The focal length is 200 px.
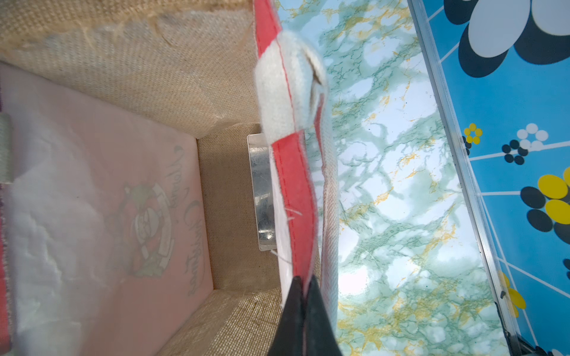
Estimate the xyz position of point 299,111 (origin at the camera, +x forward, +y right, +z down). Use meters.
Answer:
(0.078, 0.002, -0.023)

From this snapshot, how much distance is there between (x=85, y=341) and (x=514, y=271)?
0.519m

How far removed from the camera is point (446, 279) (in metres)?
0.301

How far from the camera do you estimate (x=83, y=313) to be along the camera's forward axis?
0.146 meters

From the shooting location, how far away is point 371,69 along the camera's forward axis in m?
0.316

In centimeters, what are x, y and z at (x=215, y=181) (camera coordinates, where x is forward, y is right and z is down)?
(31.6, -12.6, 0.9)

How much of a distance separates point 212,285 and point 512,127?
0.476m

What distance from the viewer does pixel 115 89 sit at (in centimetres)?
15.3

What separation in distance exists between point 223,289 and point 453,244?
14.08 inches

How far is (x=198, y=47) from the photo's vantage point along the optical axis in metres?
0.126

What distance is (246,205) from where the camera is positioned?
31.3 cm

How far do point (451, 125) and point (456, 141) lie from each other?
26 mm

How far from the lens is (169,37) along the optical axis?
0.115 metres

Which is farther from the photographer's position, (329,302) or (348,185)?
(348,185)

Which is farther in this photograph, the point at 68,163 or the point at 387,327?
the point at 387,327

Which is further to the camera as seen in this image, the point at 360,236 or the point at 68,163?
the point at 360,236

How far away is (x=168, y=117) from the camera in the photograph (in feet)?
0.737
